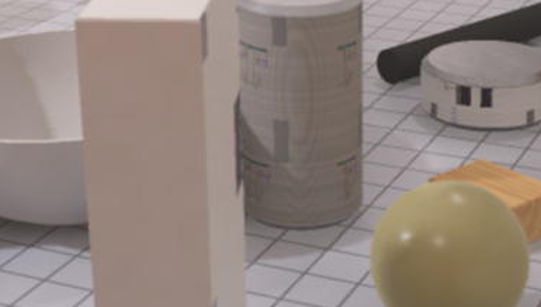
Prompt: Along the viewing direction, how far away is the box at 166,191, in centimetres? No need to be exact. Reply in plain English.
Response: Close to 42 cm.

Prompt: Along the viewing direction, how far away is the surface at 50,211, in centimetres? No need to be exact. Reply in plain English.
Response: Close to 68 cm.

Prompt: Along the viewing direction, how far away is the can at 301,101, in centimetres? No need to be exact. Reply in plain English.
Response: Close to 68 cm.

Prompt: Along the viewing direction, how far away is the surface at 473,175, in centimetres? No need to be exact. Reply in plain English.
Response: Close to 71 cm.

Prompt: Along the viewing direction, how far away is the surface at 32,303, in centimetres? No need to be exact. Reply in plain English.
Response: Close to 64 cm.

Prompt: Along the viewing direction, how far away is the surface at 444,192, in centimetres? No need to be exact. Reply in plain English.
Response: Close to 58 cm.

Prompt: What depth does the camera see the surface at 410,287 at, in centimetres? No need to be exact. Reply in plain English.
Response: The camera is 57 cm from the surface at 410,287.

